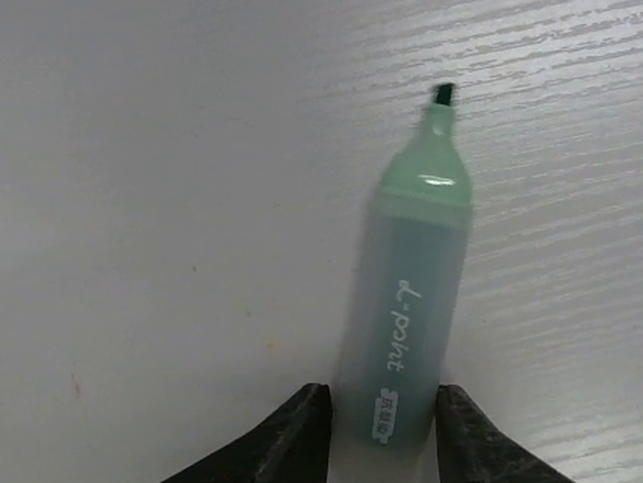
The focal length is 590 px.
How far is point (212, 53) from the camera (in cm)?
13.8
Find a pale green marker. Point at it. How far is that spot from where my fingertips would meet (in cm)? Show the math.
Where the fingertips would meet: pixel (380, 395), depth ≈ 14.9 cm
Pale green marker: pixel (421, 212), depth ≈ 13.7 cm
Ahead = object depth - fingertip depth = 13.7 - 14.9 = -1.2 cm
Right of the fingertips ≈ 1.0 cm
Down from the fingertips ≈ -4.4 cm
Straight-line distance = √(ahead² + right² + down²) = √((-1.2)² + 1.0² + (-4.4)²) = 4.7 cm
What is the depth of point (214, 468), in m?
0.091
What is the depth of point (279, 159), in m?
0.142
